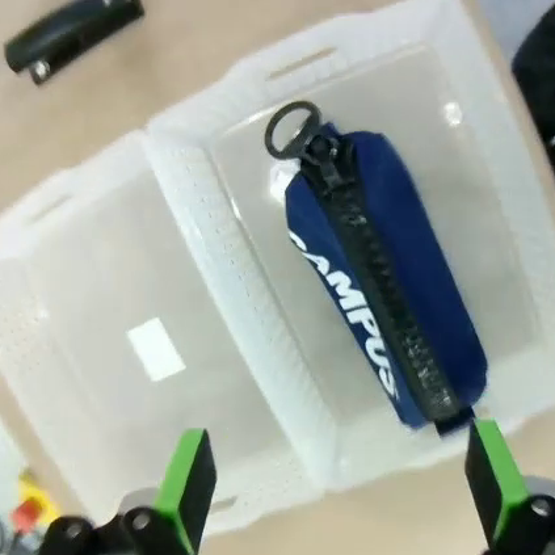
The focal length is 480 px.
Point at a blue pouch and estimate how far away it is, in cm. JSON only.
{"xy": [357, 222], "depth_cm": 26.7}
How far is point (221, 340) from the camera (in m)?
0.383
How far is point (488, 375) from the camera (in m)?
0.361
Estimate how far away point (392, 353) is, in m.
0.285
